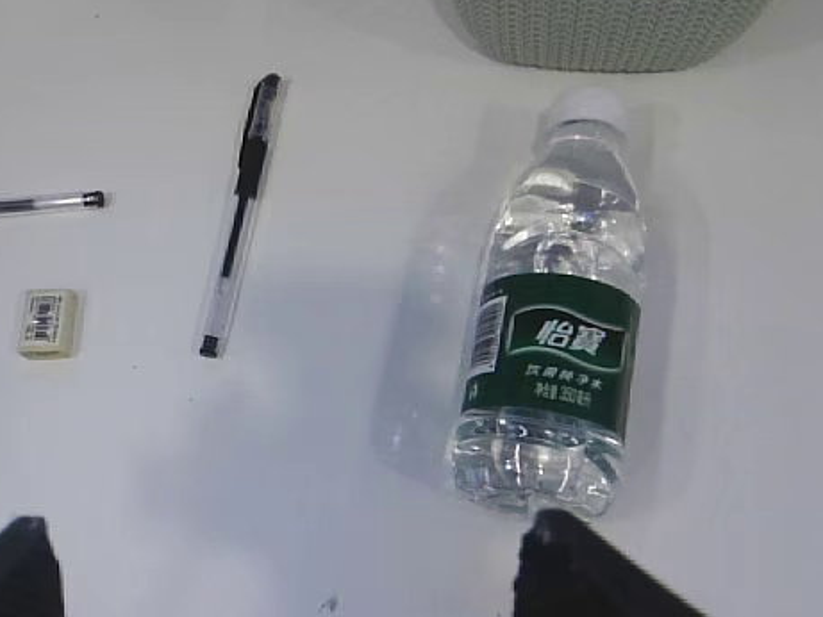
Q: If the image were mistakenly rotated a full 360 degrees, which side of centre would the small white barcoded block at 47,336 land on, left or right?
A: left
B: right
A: A
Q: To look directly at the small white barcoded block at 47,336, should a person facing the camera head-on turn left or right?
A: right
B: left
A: A
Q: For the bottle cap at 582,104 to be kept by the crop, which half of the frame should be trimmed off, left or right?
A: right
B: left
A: B
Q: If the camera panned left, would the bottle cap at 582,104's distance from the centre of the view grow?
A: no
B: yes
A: B
